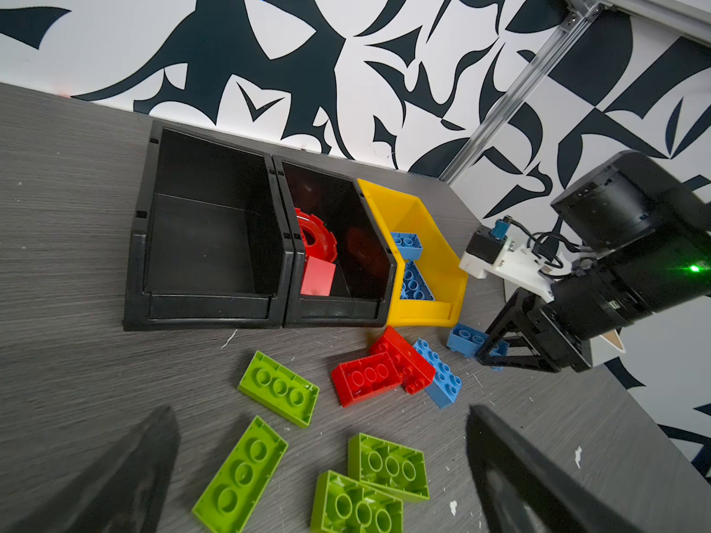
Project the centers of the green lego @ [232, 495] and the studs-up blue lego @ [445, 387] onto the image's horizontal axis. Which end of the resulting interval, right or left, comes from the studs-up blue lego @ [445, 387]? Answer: Right
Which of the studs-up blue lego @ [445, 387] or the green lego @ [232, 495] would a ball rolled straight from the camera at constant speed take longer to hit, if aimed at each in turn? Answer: The studs-up blue lego
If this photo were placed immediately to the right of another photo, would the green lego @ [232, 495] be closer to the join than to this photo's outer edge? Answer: Yes
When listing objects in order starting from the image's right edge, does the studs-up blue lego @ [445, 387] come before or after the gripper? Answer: Before
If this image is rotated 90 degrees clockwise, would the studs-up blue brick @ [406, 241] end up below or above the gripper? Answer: Below
